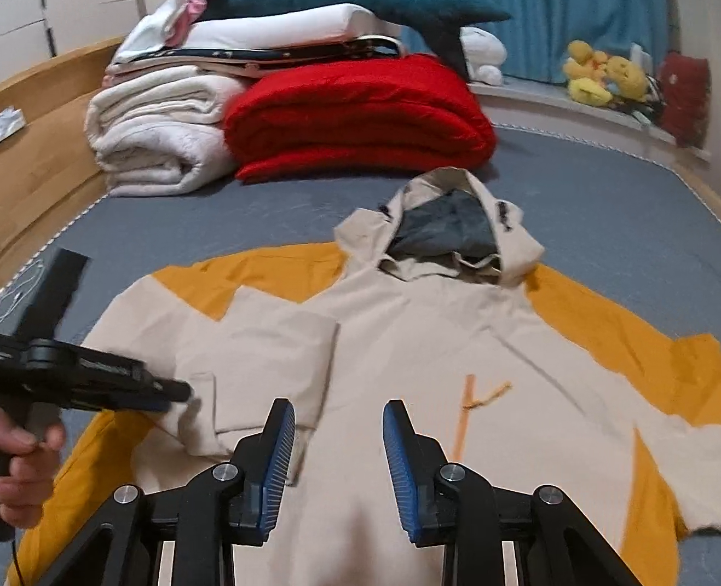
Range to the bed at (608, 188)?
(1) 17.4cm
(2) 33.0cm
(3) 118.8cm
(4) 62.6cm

4

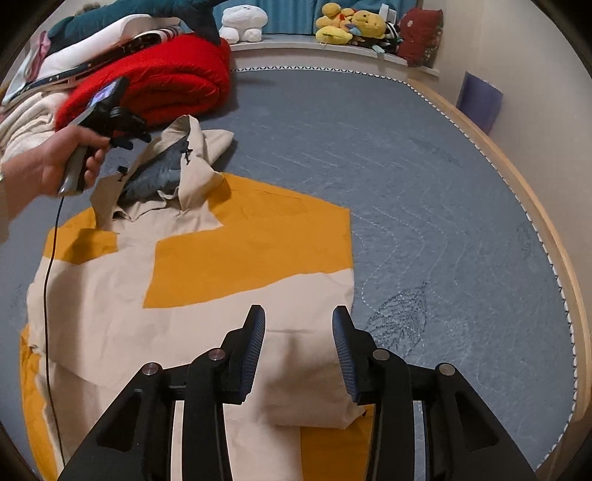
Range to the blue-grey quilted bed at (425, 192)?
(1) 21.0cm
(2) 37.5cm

2

